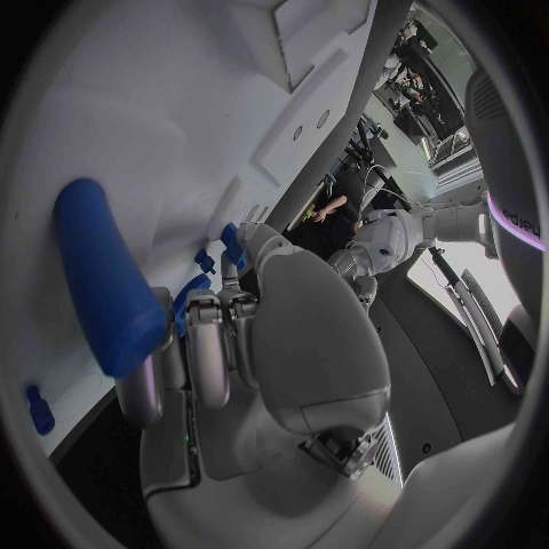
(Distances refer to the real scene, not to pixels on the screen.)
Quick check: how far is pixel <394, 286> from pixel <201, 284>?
271.2 centimetres

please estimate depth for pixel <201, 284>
16.6 centimetres

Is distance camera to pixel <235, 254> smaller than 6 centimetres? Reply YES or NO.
NO

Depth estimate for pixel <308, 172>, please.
32.5 centimetres

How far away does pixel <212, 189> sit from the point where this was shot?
9.1 centimetres

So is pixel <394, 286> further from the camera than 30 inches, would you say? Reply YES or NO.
YES

